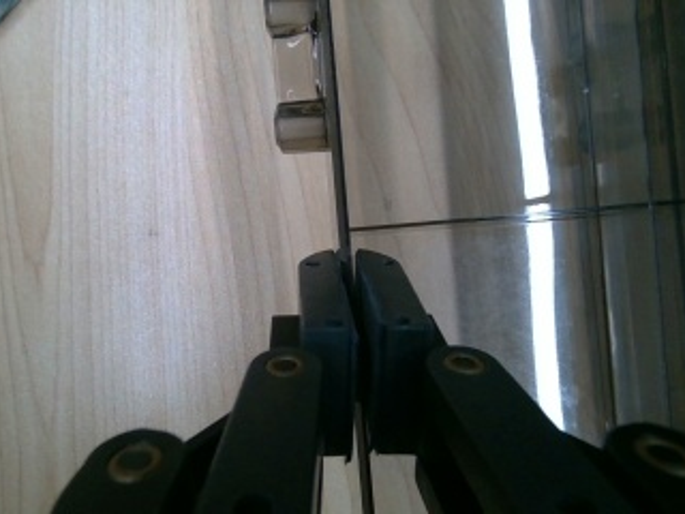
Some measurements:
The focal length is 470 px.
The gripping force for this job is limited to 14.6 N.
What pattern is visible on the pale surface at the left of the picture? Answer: Wood grain
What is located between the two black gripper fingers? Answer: The thin edge of a transparent object is between the two black gripper fingers.
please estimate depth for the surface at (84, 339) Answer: 14.1 cm
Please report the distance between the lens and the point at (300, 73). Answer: 14.8 cm
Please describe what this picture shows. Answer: The picture shows a black gripper with its fingers closed around the thin edge of a transparent object on a pale, wood-grained surface.
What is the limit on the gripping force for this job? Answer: The gripping force is limited to 14.6 N.
